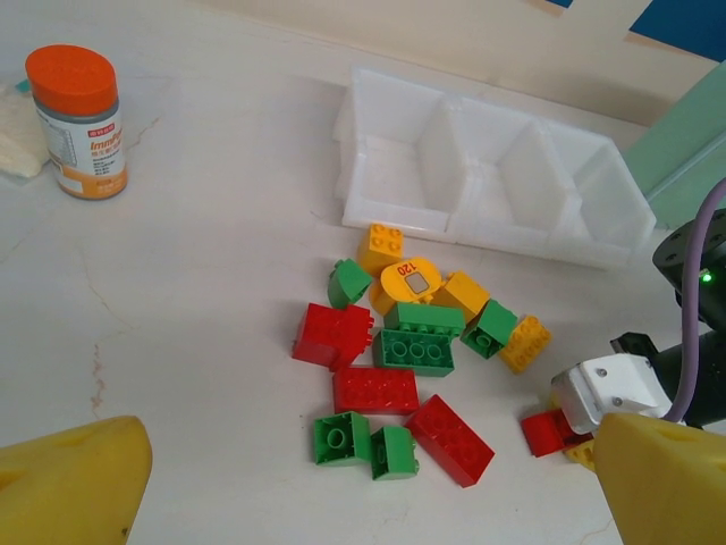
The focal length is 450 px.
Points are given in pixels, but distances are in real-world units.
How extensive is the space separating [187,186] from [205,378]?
0.18 metres

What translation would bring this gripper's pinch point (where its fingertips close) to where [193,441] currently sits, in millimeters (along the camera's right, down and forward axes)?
(-116, 79, 204)

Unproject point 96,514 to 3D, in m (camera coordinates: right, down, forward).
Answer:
(-0.047, 0.043, 0.078)

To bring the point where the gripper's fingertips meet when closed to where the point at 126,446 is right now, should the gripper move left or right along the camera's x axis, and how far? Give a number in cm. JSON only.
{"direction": "left", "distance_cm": 4.8}

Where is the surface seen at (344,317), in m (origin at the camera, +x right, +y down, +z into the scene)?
(-0.015, 0.035, 0.349)

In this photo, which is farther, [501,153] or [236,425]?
[501,153]

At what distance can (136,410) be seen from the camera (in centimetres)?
29.6

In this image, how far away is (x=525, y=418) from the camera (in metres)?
0.38

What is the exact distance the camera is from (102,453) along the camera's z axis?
0.259 feet

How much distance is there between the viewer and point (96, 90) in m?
0.30

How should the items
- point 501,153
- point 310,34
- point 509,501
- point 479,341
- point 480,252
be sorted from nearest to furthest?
point 509,501
point 479,341
point 480,252
point 501,153
point 310,34

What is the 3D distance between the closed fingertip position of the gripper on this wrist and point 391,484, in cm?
26.2

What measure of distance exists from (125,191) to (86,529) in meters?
0.36

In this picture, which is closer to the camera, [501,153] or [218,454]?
[218,454]

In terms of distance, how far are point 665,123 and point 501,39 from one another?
273 mm

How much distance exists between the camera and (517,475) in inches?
14.29

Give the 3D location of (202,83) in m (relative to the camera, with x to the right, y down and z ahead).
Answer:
(-0.178, -0.209, 0.491)

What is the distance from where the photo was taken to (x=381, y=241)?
0.40 metres

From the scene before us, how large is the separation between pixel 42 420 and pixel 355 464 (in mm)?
205

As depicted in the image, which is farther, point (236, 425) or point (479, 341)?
point (479, 341)

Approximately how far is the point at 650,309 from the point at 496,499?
0.34 m

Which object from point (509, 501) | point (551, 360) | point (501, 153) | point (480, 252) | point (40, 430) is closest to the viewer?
point (40, 430)

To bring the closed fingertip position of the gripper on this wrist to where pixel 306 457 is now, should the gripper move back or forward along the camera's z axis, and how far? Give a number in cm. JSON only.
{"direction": "forward", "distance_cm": 22.3}

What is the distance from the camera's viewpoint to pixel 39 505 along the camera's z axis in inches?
2.54

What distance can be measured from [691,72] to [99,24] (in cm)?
94.3

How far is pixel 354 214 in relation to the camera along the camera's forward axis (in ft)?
1.36

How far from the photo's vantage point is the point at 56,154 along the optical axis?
327 millimetres
